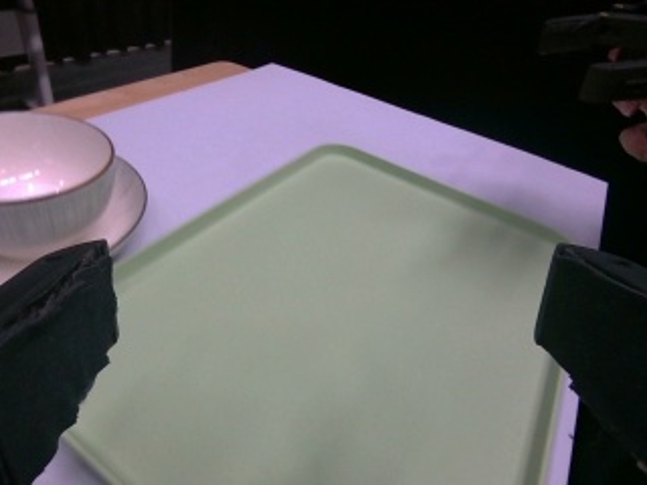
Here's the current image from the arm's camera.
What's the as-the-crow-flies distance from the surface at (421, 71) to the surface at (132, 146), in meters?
0.928 meters

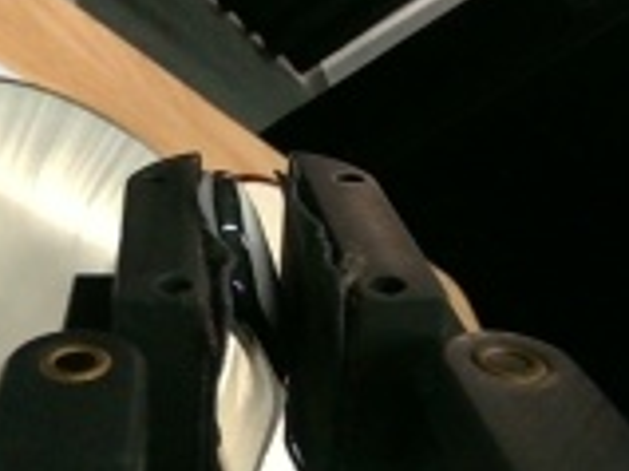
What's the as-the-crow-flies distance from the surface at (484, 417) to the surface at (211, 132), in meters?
0.364 meters

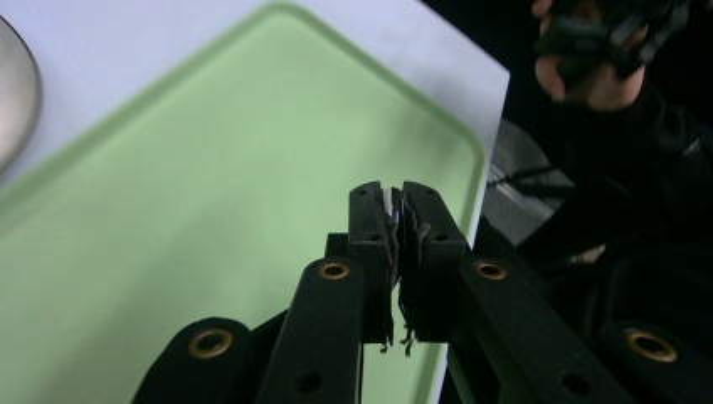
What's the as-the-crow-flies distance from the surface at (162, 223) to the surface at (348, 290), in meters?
0.192 meters

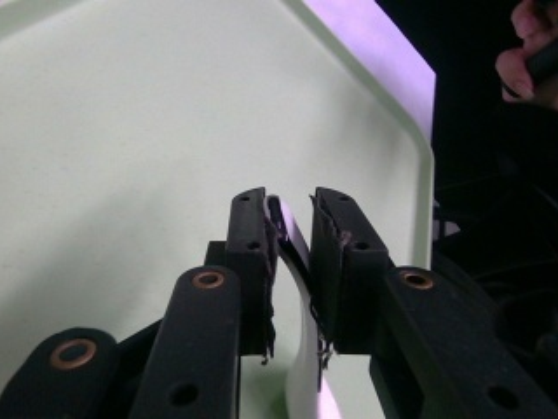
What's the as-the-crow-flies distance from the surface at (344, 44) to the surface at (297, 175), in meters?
0.168 meters

